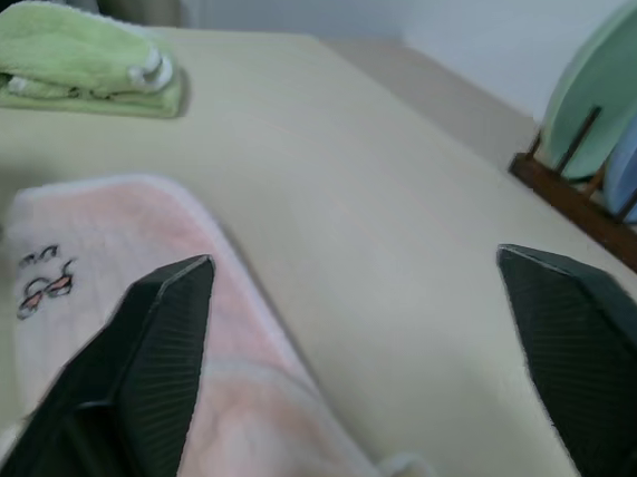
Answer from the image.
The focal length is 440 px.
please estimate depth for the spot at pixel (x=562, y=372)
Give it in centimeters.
Around 7.6 cm.
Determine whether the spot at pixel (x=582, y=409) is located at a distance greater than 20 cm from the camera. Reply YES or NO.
NO
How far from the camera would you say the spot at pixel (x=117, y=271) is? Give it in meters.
Looks like 0.245 m.
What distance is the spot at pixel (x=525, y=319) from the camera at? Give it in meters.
About 0.090 m.
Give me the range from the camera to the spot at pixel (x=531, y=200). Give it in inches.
Around 16.2 in.
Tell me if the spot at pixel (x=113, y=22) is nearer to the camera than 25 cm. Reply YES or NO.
NO
